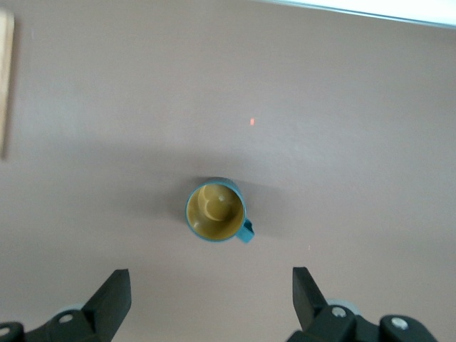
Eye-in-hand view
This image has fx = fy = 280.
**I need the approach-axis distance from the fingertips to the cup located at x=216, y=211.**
Still 288 mm.

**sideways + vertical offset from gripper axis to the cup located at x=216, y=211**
It's 9 mm left and 39 mm down in the gripper's frame.

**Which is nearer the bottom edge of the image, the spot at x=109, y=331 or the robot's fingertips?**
The spot at x=109, y=331 is nearer the bottom of the image than the robot's fingertips.

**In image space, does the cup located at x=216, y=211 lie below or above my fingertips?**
In the image, the cup located at x=216, y=211 is above the fingertips.

